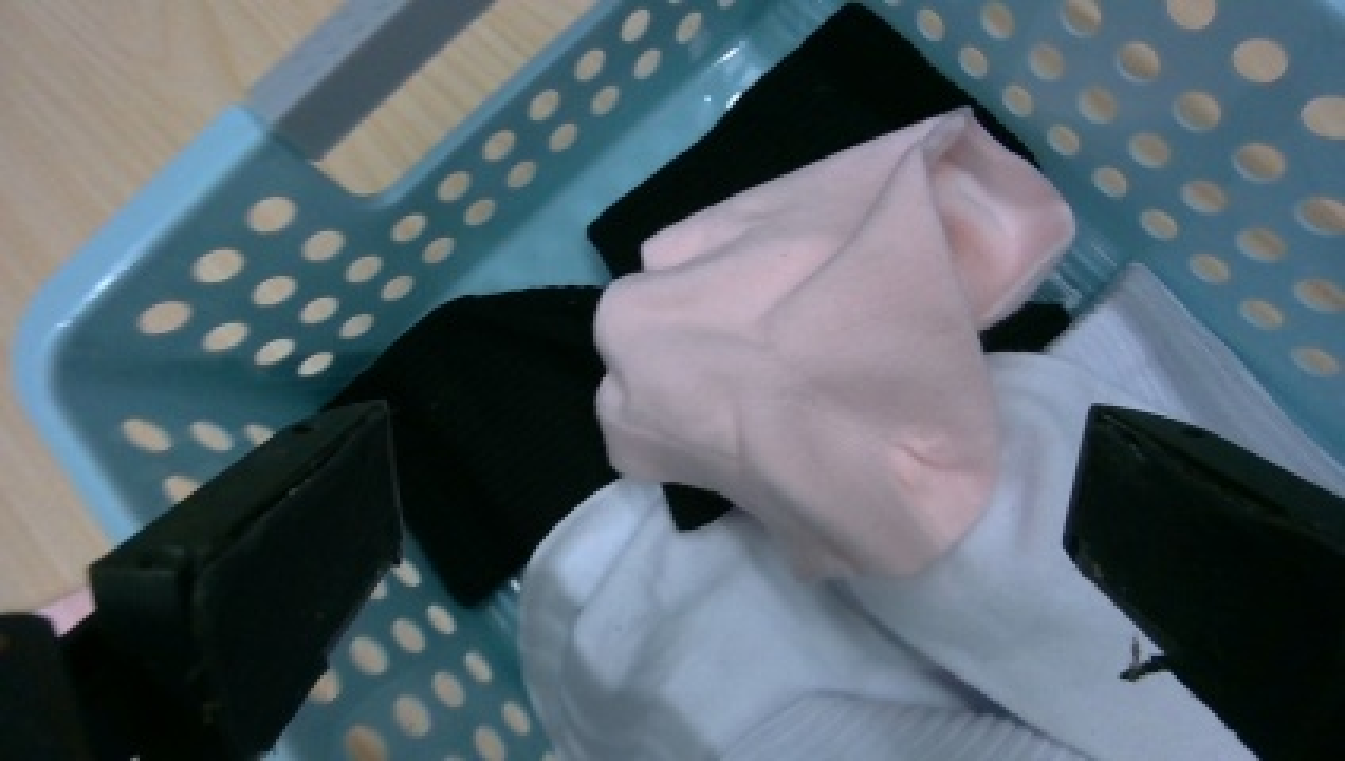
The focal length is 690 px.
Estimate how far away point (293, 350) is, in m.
0.172
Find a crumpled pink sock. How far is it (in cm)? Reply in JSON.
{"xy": [826, 363], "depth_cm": 14.2}
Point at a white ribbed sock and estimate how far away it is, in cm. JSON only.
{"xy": [747, 651], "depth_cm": 17.4}
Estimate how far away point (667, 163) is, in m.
0.192
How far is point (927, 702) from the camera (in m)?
0.161
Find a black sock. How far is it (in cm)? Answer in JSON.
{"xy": [493, 416], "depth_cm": 19.0}
